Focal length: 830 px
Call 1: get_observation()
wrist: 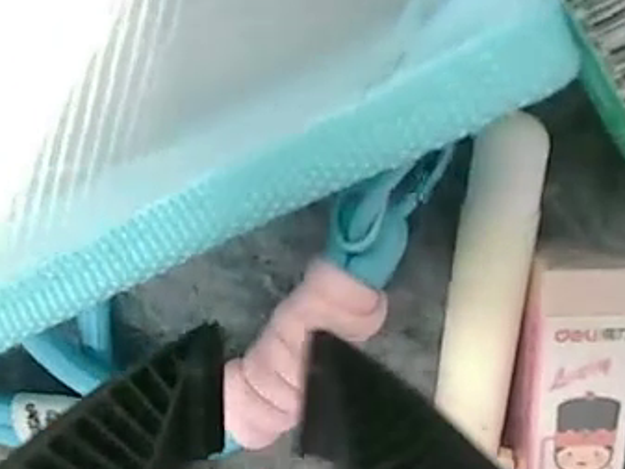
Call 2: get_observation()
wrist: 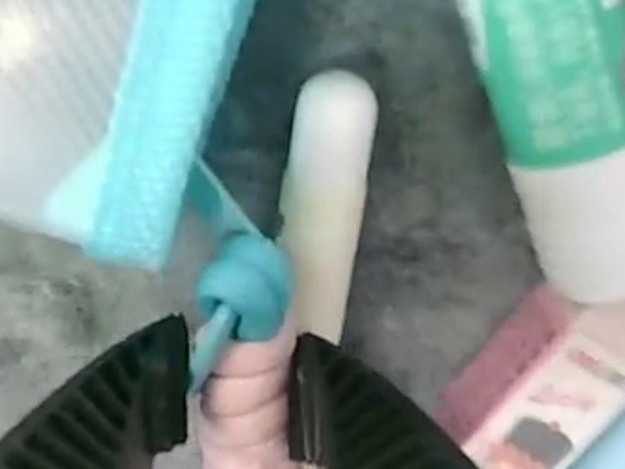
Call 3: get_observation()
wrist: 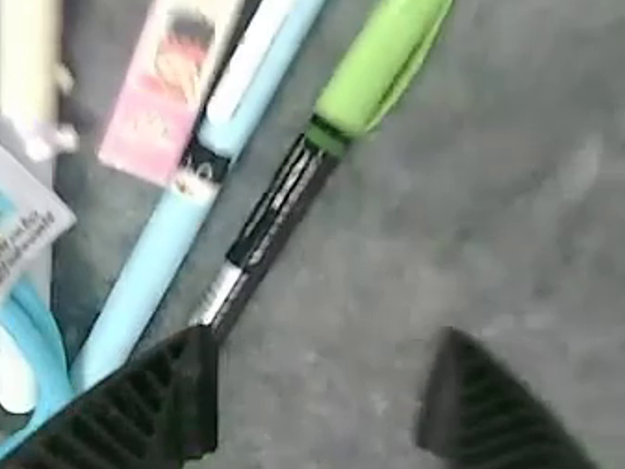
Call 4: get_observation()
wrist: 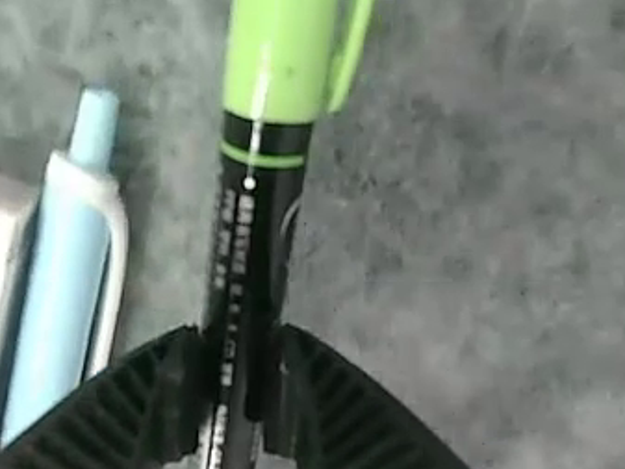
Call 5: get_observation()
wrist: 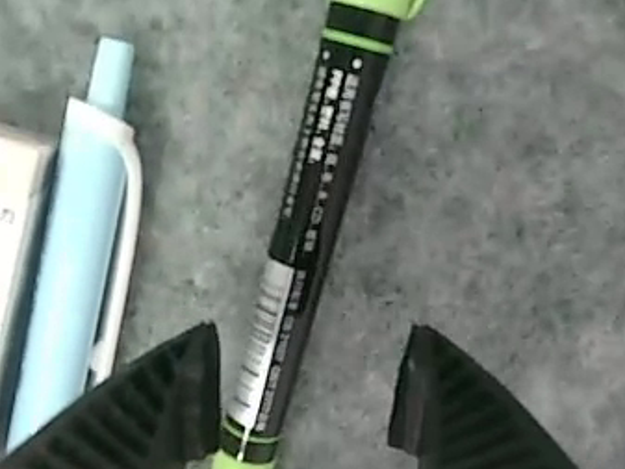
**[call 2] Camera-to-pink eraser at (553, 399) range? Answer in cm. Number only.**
12.4

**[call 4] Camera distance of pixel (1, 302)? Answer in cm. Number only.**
11.7

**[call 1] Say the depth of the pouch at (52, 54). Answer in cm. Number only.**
12.5

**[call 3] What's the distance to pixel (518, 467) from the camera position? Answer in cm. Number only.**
10.1

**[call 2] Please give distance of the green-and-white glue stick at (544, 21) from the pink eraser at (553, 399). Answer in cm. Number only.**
5.5

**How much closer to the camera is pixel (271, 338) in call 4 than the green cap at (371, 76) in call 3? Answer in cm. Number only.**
6.2

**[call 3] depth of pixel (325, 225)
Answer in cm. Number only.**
19.7

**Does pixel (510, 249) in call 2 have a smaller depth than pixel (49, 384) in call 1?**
yes

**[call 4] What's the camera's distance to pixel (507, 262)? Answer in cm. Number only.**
13.4

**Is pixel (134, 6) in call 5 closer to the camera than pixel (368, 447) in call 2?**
no

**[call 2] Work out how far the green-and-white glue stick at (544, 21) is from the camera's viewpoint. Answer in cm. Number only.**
10.1

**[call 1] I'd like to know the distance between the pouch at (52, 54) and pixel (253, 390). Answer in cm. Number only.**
6.3

